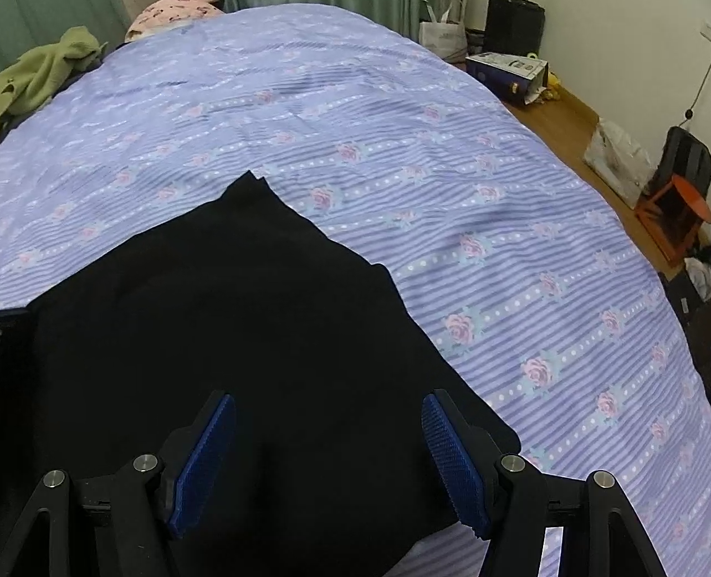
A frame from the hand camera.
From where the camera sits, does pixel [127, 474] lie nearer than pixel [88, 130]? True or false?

True

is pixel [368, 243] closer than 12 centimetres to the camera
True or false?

False

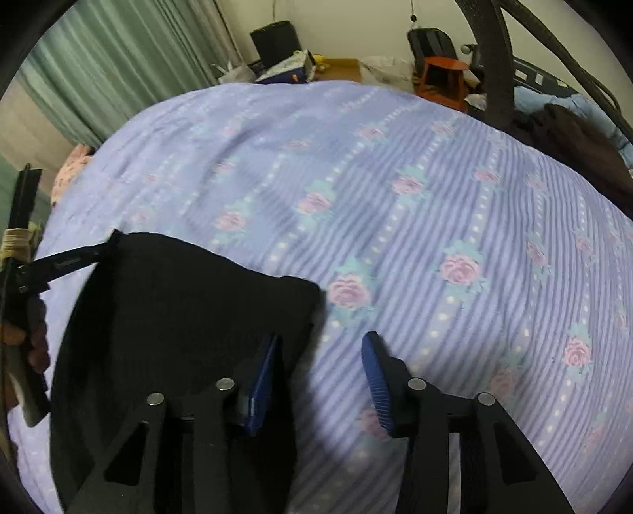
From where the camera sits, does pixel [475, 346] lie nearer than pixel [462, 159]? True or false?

True

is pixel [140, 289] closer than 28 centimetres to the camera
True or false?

True

